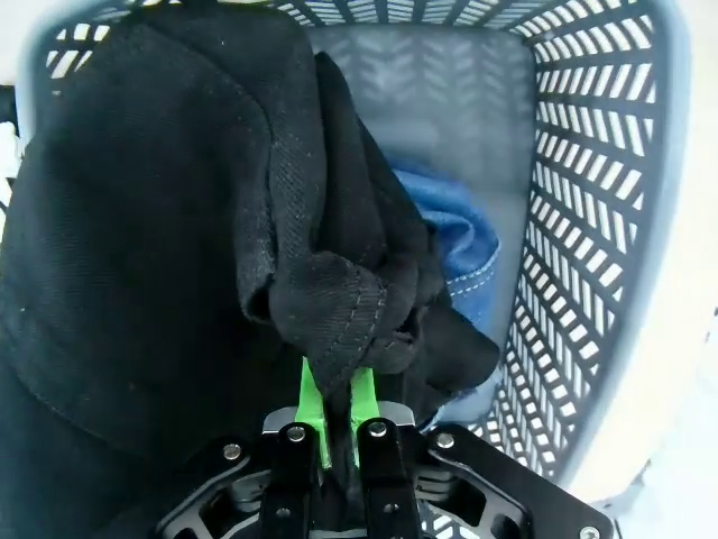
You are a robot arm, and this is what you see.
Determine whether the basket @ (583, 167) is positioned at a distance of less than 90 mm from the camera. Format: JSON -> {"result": false}
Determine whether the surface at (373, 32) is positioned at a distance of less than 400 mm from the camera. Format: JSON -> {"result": true}
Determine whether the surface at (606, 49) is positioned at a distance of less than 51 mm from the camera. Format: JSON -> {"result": false}
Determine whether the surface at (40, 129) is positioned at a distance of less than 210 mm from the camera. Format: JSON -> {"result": true}
